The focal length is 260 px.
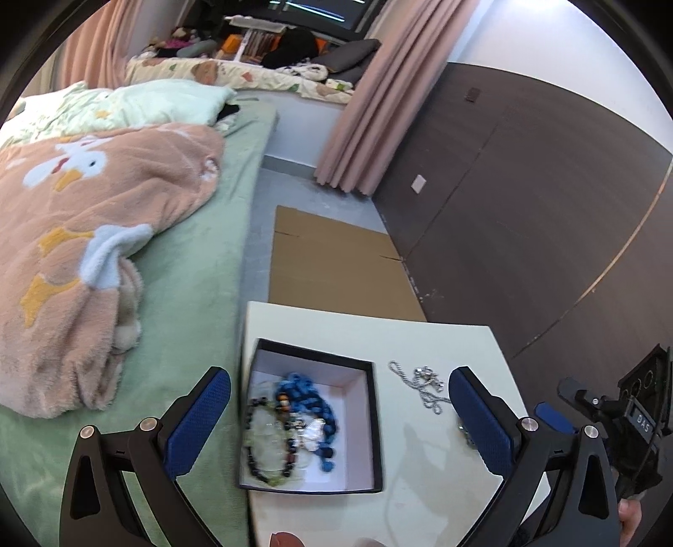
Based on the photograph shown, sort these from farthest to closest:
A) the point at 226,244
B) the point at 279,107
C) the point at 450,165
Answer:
the point at 279,107 > the point at 450,165 > the point at 226,244

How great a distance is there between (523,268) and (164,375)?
93.1 centimetres

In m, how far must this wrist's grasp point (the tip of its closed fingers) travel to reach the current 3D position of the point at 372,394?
0.096

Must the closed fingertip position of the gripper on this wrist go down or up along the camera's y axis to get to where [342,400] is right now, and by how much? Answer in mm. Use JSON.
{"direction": "down", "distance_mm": 73}

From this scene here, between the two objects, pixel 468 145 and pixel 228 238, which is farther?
pixel 468 145

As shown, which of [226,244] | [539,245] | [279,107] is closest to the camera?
[226,244]

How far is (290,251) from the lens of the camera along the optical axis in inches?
41.94

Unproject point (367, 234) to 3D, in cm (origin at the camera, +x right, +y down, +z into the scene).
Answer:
(16.2, -32.7, 141.0)

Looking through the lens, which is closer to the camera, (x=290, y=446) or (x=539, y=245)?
(x=290, y=446)

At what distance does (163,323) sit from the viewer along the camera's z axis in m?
0.219

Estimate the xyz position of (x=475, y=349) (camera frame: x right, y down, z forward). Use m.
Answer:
(0.234, 0.096, 0.391)

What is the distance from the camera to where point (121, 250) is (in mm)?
187

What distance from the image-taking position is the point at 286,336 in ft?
0.901

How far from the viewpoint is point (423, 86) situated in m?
1.079

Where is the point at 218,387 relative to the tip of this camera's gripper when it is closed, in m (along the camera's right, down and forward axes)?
(-0.048, 0.003, -0.039)

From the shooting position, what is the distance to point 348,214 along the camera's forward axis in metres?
1.483

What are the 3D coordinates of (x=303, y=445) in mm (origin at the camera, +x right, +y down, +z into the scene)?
(-30, 130, 193)

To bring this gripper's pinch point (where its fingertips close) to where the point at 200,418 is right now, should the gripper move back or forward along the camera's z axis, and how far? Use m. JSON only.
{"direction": "back", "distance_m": 0.055}

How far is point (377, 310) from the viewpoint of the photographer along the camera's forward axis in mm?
1032

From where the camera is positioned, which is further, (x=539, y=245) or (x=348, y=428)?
(x=539, y=245)

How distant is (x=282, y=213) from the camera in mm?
1229

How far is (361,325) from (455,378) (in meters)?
0.233

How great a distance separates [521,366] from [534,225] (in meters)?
0.461

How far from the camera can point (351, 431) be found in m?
0.214

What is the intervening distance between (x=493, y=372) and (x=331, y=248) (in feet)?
3.068

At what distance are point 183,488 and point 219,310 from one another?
0.188m

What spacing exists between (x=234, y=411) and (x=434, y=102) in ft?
5.600
